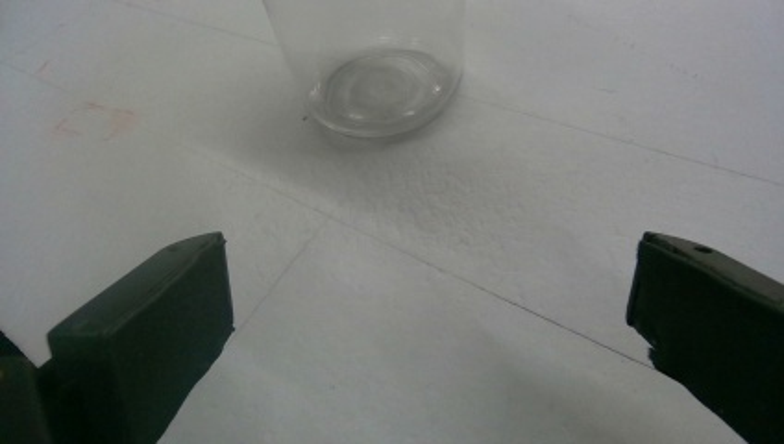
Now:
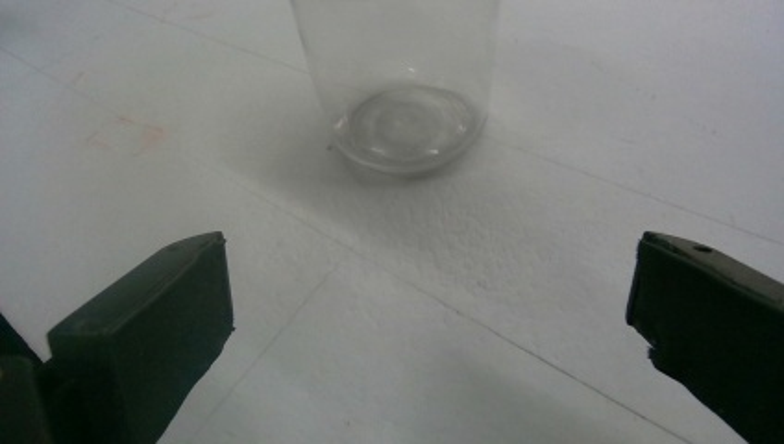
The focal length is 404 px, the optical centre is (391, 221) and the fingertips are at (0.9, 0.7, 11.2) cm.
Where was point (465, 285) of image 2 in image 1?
[447, 243]
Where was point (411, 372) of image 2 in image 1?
[395, 332]
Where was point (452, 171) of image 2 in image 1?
[429, 131]
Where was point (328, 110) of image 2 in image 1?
[301, 80]
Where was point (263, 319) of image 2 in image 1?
[244, 291]
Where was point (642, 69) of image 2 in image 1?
[620, 18]
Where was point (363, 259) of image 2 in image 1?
[342, 225]
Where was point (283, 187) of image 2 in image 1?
[259, 160]
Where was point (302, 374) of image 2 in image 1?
[285, 342]
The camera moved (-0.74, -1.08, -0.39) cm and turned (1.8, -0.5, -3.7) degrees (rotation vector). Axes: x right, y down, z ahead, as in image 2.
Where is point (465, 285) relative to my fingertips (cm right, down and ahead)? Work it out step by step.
Match in image 1: (447, 243)
Lens distortion: small
Without the rotation = (447, 243) rotated by (-1.8, 0.5, 3.7) degrees = (449, 259)
Disparity in y = 259 - 285 = -26 px
Pixels from centre = 259 - 221 = 38 px
Depth = (focal length · move down - pixels from centre · move ahead) / disparity = (404 · (-1.08) - 38 · (-0.39)) / (-26) = (-436.32 - (-14.82)) / (-26) = -421.5 / (-26) = 16.2 cm
Right of the camera = (x - centre x) · depth / focal length = (465 - 391) · 16.2 / 404 = 3.0 cm
Down from the camera = (y - centre y) · depth / focal length = (285 - 221) · 16.2 / 404 = 2.6 cm
From the fingertips = (right, down, depth) - fingertips = (3.0, 2.6, 16.2) - (0.9, 0.7, 11.2) = (2.1, 1.9, 5.0) cm
Would closing now pinch that exact spot? no
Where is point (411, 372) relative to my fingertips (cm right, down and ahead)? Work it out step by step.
Match in image 1: (395, 332)
Lens distortion: small
Without the rotation = (395, 332) rotated by (-1.8, 0.5, 3.7) degrees = (391, 346)
Disparity in y = 346 - 372 = -26 px
Pixels from centre = 346 - 221 = 125 px
Depth = (focal length · move down - pixels from centre · move ahead) / disparity = (404 · (-1.08) - 125 · (-0.39)) / (-26) = (-436.32 - (-48.75)) / (-26) = -387.57 / (-26) = 14.9 cm
Right of the camera = (x - centre x) · depth / focal length = (411 - 391) · 14.9 / 404 = 0.7 cm
Down from the camera = (y - centre y) · depth / focal length = (372 - 221) · 14.9 / 404 = 5.6 cm
From the fingertips = (right, down, depth) - fingertips = (0.7, 5.6, 14.9) - (0.9, 0.7, 11.2) = (-0.2, 4.9, 3.7) cm
Would closing now pinch that exact spot? no
